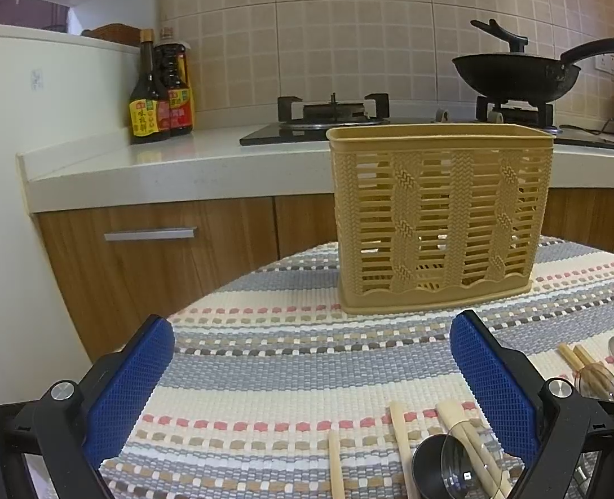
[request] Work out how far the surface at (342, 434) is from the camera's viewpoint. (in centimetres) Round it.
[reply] 18 cm.
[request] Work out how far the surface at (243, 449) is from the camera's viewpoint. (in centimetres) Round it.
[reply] 18 cm.
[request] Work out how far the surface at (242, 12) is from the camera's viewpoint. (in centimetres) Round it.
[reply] 79 cm.
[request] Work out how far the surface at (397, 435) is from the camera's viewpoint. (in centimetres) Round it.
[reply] 17 cm.
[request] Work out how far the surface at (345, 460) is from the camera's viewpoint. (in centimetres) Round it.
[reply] 17 cm.
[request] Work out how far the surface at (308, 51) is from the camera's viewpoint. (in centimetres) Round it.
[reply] 84 cm.
